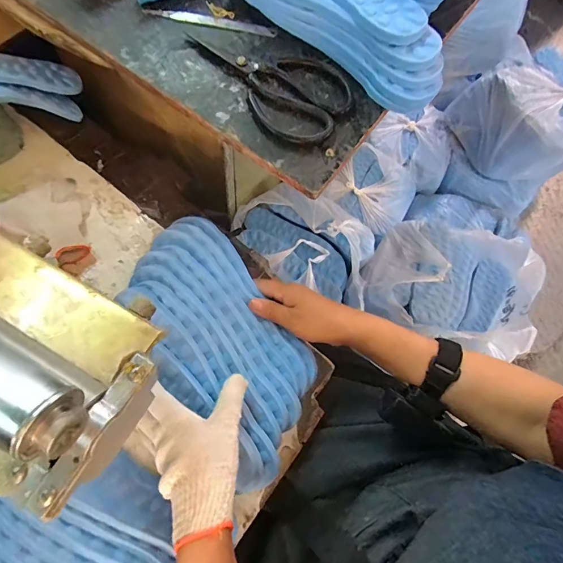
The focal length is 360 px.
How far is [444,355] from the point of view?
0.360 m

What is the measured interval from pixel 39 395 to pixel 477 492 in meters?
0.291

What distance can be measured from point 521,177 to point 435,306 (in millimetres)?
596

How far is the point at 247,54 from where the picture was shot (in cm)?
37.3

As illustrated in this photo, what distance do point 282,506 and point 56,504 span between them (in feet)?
0.889

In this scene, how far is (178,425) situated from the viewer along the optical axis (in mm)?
321

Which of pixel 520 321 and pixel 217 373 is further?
pixel 520 321

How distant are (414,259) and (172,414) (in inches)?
24.73

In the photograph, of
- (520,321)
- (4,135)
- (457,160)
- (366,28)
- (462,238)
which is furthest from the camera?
(457,160)

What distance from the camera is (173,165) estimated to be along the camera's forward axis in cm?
56.9

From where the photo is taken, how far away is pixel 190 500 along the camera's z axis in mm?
280

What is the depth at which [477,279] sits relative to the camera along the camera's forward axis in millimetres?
819

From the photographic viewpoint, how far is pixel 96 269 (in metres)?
0.468

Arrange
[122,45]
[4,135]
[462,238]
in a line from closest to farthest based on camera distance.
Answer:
[122,45] < [4,135] < [462,238]

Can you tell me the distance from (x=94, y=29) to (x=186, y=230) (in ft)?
0.743

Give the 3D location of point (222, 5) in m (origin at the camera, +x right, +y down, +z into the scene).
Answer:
(-0.065, -0.304, 0.393)

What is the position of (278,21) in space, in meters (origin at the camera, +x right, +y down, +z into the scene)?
(-0.003, -0.280, 0.386)

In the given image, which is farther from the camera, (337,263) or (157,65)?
(337,263)

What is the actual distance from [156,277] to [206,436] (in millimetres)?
186

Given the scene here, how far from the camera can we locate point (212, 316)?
397 millimetres

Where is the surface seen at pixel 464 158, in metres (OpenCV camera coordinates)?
(0.552, -0.372, 1.082)

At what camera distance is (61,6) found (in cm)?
38.0
